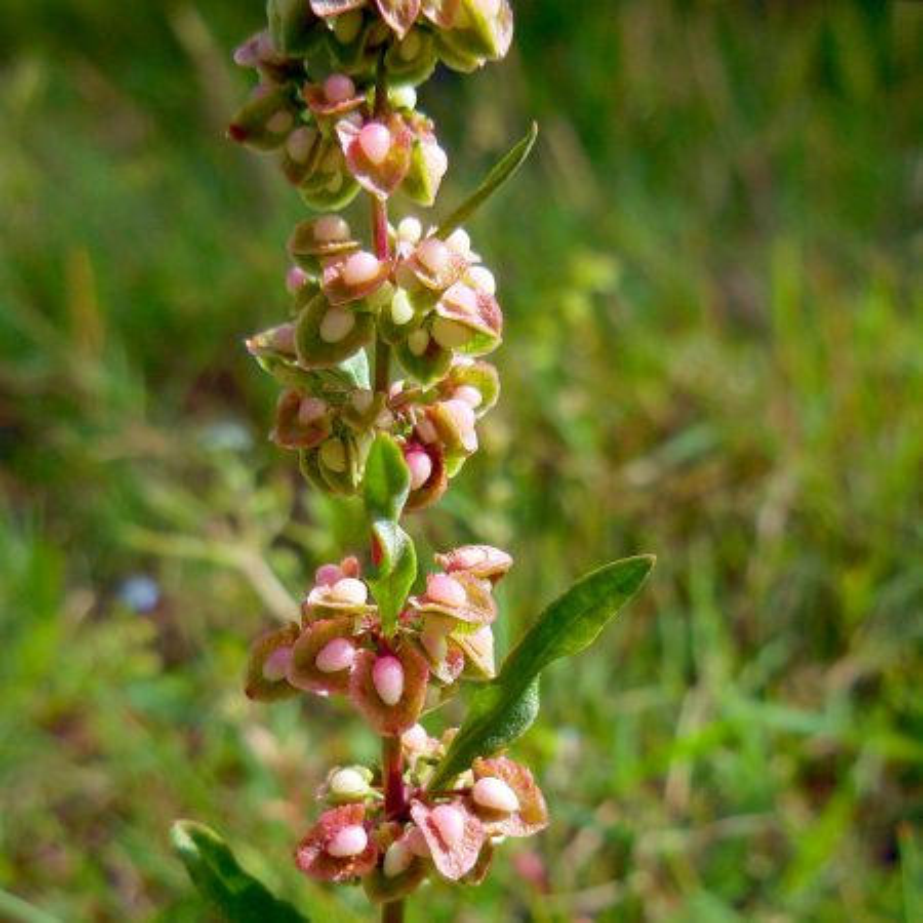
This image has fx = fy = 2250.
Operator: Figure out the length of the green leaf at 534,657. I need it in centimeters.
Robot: I'd put the green leaf at 534,657 at 1.7 cm.
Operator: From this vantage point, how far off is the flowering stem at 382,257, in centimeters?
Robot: 12.2 cm, roughly.
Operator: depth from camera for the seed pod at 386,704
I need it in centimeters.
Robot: It's roughly 12.0 cm from the lens.
